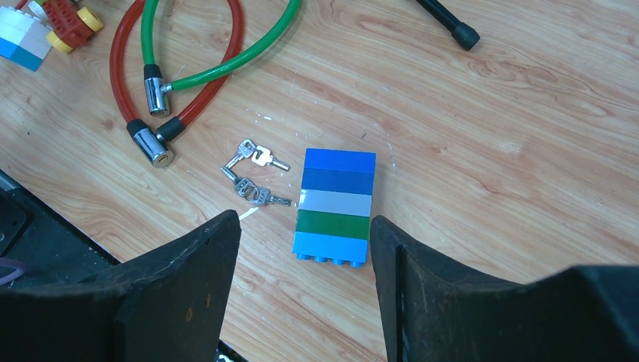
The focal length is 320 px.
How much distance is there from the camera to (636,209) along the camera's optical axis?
0.274m

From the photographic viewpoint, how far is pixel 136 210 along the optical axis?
35.1 centimetres

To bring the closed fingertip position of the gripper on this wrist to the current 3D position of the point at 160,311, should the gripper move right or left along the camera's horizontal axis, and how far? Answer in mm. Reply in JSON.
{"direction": "left", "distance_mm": 31}

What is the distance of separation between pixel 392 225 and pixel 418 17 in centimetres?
31.0

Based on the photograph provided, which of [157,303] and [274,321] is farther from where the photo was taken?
[274,321]

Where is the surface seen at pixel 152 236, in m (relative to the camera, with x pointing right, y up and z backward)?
(-0.173, -0.061, -0.341)

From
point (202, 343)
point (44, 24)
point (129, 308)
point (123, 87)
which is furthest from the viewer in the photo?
point (44, 24)

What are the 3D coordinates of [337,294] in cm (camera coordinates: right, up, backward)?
(1.9, -10.6, -29.7)

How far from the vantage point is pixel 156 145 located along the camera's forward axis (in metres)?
0.342

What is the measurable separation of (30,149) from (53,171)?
0.163ft

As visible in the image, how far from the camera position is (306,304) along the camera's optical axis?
0.984ft

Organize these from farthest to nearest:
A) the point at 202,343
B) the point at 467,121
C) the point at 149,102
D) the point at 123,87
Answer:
the point at 123,87
the point at 149,102
the point at 467,121
the point at 202,343

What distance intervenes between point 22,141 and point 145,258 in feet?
1.468

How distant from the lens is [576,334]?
0.033 metres

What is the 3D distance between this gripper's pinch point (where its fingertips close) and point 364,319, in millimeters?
183

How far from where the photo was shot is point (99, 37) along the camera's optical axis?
41.7 cm

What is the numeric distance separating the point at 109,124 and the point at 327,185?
28.2cm

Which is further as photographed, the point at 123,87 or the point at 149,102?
the point at 123,87

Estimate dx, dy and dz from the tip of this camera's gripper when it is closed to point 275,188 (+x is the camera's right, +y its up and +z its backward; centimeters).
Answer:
(-3.6, 0.9, -18.1)

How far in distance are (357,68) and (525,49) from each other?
6.62 inches

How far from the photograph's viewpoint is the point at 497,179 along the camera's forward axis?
297mm

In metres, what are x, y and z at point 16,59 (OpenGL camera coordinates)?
(-0.375, 0.149, -0.402)

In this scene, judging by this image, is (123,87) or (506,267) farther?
(123,87)

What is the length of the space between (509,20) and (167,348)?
0.402 m

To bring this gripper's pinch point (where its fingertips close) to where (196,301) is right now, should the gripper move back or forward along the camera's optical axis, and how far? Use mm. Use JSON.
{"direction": "back", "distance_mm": 52}

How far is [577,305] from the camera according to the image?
0.107ft

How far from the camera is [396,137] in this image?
32.2cm
